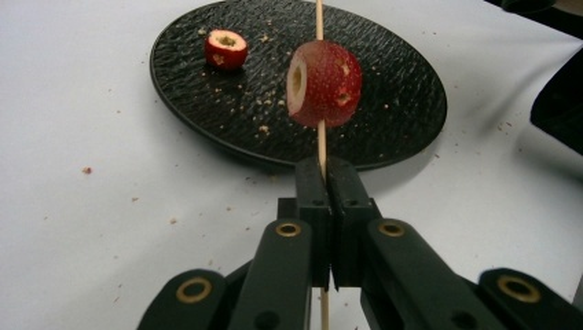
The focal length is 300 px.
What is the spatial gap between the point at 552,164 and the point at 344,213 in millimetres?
226

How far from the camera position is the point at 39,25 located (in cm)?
23.2

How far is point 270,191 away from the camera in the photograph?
0.535ft

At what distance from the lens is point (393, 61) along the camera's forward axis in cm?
24.7

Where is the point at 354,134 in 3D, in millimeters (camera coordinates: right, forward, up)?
(39, 185, 19)

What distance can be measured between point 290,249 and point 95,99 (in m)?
0.186

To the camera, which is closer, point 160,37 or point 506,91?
point 160,37

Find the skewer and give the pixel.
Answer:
(319,140)

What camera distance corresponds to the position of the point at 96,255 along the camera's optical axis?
12.8cm

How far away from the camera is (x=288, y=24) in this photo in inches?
10.46

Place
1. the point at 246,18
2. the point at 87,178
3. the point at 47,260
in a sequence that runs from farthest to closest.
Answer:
the point at 246,18 → the point at 87,178 → the point at 47,260

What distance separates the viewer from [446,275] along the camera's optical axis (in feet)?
0.180

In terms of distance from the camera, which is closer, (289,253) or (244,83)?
(289,253)

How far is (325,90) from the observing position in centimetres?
8.4

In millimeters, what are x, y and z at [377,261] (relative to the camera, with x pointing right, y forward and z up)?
(19, 64, -21)

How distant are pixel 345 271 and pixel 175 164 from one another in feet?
0.398

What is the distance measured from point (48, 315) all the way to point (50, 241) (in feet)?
0.106

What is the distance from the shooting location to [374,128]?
0.629 feet
